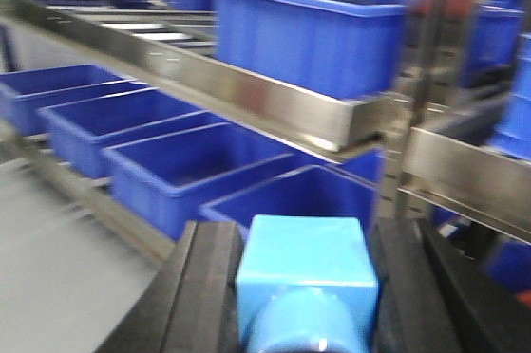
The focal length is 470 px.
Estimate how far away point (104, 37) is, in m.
1.177
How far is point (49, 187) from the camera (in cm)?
218.4
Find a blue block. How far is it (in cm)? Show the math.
Location: (307, 283)
Endpoints: (236, 284), (377, 295)
Span in pixels = sqrt((377 - 236)^2 + (295 - 284)^2) = 141 px
True span: about 2.9 cm
Distance from the camera = focal length * true span / span in pixels = 470 * 2.9 / 141 = 9.7 cm
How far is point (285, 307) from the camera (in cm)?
9.2
